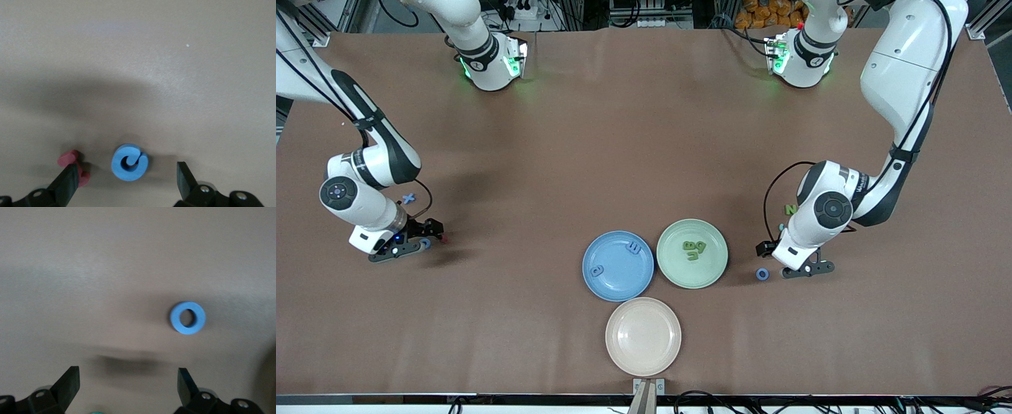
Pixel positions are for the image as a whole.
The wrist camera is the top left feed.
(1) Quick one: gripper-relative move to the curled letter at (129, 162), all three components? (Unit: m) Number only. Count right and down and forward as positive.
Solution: [+0.003, -0.012, -0.019]
